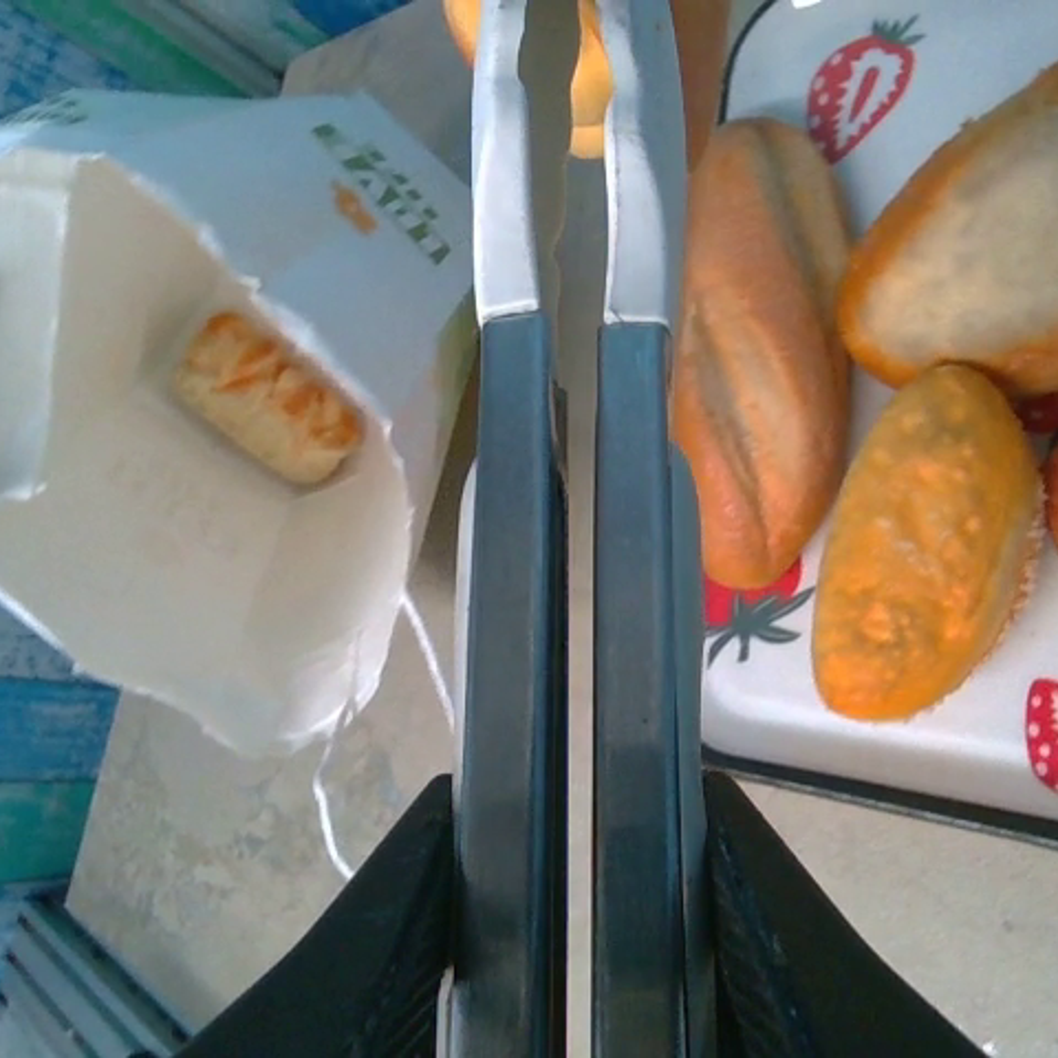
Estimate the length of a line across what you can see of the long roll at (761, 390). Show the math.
Actual span ≈ 19.3 cm
Edges: (761, 120), (761, 587)
Apparent span = 587 - 120 = 467 px
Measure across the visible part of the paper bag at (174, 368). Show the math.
Actual span ≈ 23.3 cm
Edges: (166, 699), (181, 98)
Apparent span = sqrt((181 - 166)^2 + (699 - 98)^2) = 601 px
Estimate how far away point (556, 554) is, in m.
0.08
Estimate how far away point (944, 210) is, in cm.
26.4
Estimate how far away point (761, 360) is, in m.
0.32
